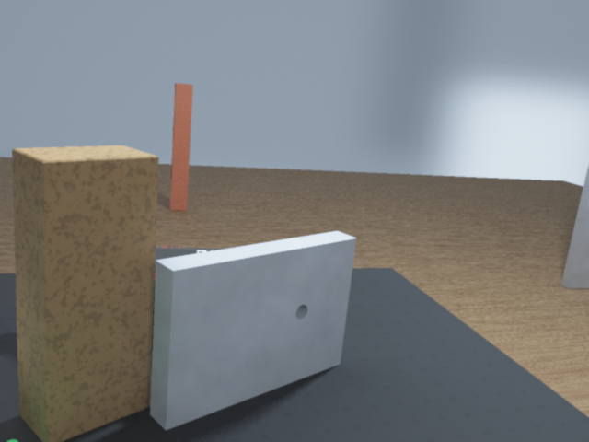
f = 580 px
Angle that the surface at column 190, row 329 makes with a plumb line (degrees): 0
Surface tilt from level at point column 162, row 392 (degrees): 90
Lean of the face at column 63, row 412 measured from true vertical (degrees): 0
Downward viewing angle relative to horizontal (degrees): 15
